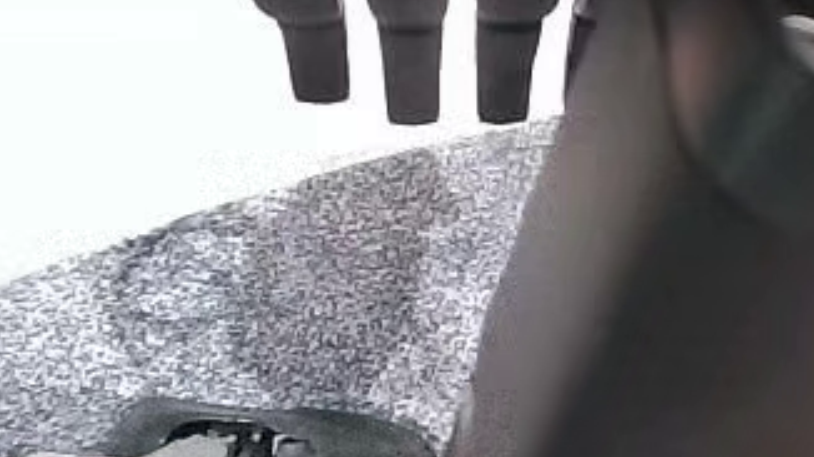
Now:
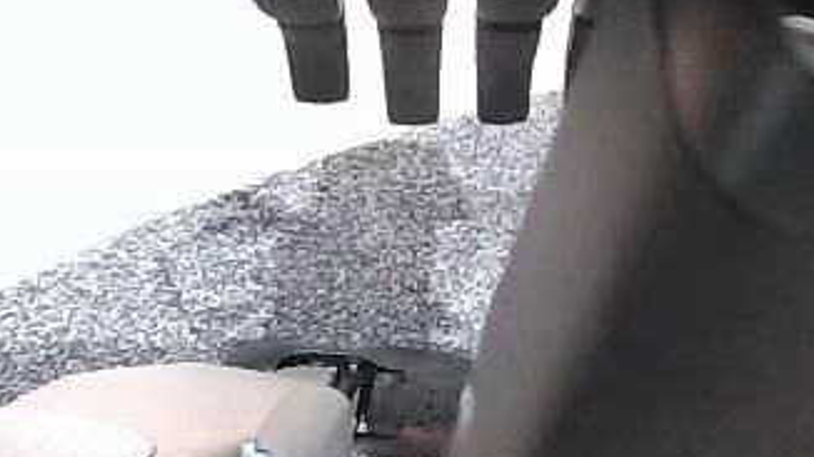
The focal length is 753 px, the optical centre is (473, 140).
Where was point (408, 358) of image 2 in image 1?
[319, 423]
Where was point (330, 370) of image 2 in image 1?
[228, 441]
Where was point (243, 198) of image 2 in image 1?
[148, 243]
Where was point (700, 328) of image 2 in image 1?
on the gripper
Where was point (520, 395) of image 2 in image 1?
on the gripper
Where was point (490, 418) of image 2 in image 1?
on the gripper
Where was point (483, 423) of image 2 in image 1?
on the gripper
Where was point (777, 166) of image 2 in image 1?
on the gripper
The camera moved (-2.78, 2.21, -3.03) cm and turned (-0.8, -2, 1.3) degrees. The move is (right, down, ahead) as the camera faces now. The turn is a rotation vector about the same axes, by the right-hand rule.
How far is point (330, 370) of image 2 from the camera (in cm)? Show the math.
In image 1: (228, 441)
Lens distortion: small
Without the rotation = (228, 441) rotated by (0.8, 2, -1.3) degrees = (265, 431)
Disparity in x = 265 - 330 = -65 px
Pixels from centre = 265 - 473 = -208 px
Depth = (focal length * move right - pixels from centre * move ahead) / disparity = (753 * (-2.78) - (-208) * (-3.03)) / (-65) = (-2093.34 - 630.24) / (-65) = -2723.58 / (-65) = 41.9 cm
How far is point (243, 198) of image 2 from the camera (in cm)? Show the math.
In image 1: (148, 243)
Lens distortion: small
Without the rotation = (148, 243) rotated by (0.8, 2, -1.3) degrees = (182, 238)
Disparity in x = 182 - 243 = -61 px
Pixels from centre = 182 - 473 = -291 px
Depth = (focal length * move right - pixels from centre * move ahead) / disparity = (753 * (-2.78) - (-291) * (-3.03)) / (-61) = (-2093.34 - 881.73) / (-61) = -2975.07 / (-61) = 48.8 cm
